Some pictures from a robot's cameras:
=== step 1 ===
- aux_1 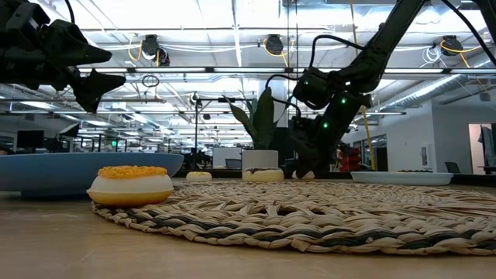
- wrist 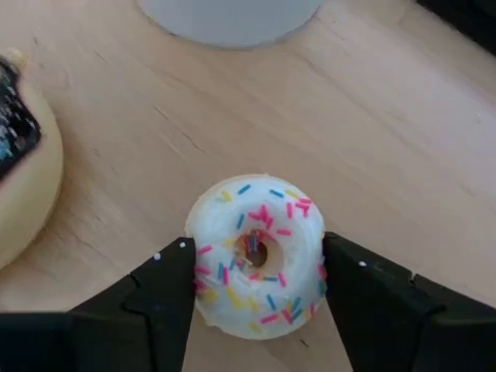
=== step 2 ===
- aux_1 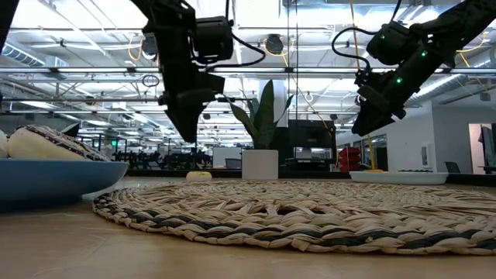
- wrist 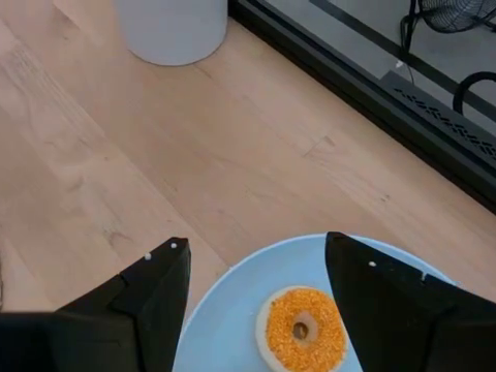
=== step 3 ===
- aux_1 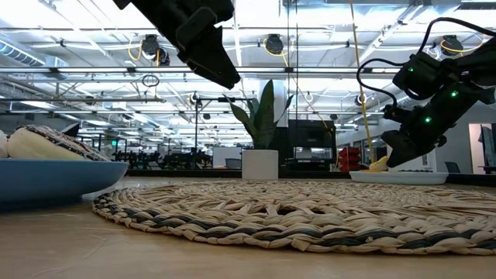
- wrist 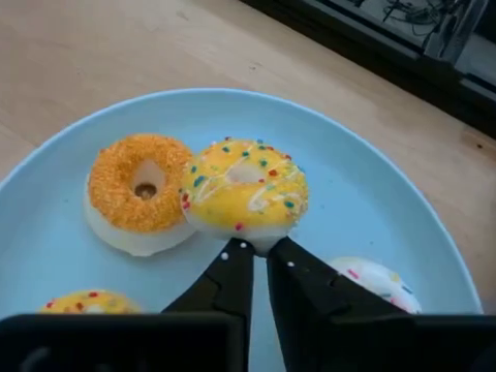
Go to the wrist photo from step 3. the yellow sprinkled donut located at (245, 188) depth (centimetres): 10.0
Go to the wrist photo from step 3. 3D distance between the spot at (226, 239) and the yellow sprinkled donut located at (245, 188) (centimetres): 1.6
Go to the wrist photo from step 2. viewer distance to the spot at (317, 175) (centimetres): 24.1
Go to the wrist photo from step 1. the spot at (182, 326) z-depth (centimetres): 8.0
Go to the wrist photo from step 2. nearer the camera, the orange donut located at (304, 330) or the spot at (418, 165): orange donut located at (304, 330)
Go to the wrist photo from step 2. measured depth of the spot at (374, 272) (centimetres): 7.8
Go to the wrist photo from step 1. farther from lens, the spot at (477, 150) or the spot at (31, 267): spot at (477, 150)
